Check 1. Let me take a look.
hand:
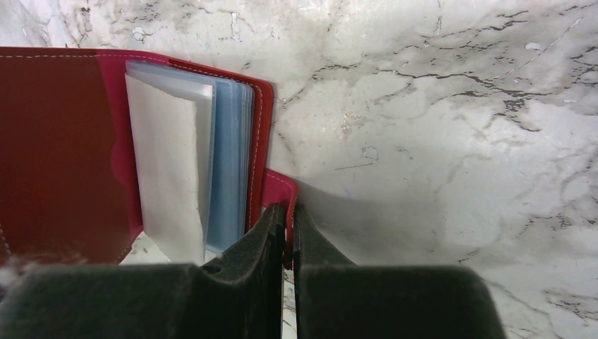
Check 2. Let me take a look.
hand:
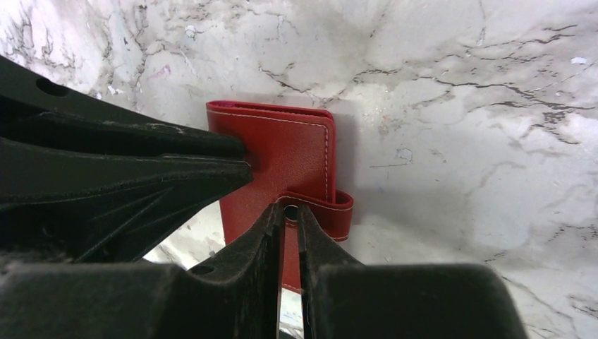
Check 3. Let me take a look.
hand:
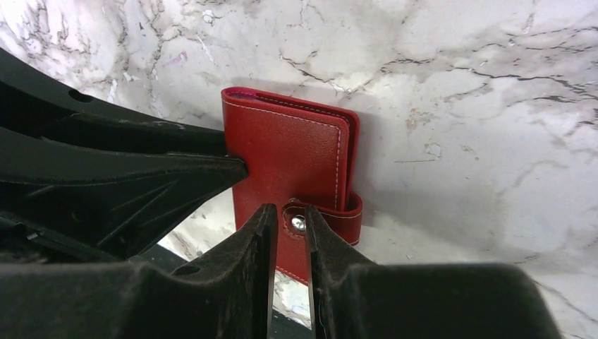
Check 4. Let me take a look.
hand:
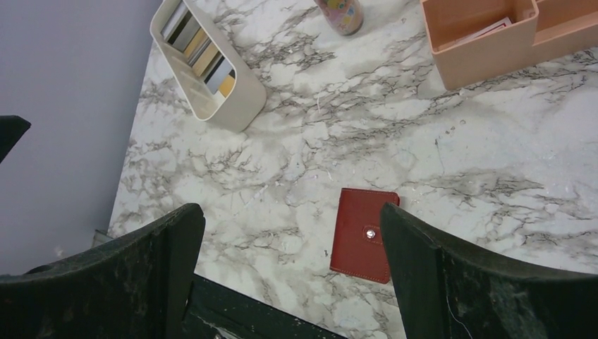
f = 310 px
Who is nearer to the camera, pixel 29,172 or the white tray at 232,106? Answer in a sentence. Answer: Out of pixel 29,172 and the white tray at 232,106, closest to the camera is the white tray at 232,106.
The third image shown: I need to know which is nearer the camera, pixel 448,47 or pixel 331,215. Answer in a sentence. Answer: Of pixel 331,215 and pixel 448,47, the one nearer the lens is pixel 448,47.
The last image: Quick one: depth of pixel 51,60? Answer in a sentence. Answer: The picture puts pixel 51,60 at a depth of 25.6 inches.
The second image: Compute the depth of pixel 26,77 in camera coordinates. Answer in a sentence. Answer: From where the picture was taken, pixel 26,77 is about 4.1 inches away.
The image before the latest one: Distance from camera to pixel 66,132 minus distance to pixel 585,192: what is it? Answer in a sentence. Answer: With pixel 585,192 set to zero depth, pixel 66,132 sits at 1.2 inches.
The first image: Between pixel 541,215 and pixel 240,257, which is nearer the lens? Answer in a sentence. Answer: From the camera's viewpoint, the closer of pixel 240,257 and pixel 541,215 is pixel 240,257.
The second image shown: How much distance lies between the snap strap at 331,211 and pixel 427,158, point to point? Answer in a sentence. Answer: The vector from the snap strap at 331,211 to pixel 427,158 has a length of 1.9 inches.
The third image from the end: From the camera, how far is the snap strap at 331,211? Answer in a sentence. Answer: The snap strap at 331,211 appears at a camera distance of 5.8 inches.
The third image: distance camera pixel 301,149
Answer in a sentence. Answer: The z-distance from the camera to pixel 301,149 is 5.7 inches.
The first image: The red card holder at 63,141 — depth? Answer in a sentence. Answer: Seen from the camera, the red card holder at 63,141 lies at a depth of 4.9 inches.
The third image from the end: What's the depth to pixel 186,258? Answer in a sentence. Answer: The camera sees pixel 186,258 at a depth of 10.6 inches.
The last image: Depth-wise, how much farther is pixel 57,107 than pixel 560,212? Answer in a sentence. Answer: The range offset of pixel 57,107 beyond pixel 560,212 is 15.0 inches.
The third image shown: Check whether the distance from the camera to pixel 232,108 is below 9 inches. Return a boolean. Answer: True
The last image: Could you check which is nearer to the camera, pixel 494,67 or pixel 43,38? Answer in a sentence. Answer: Between pixel 494,67 and pixel 43,38, the one closer to the camera is pixel 494,67.
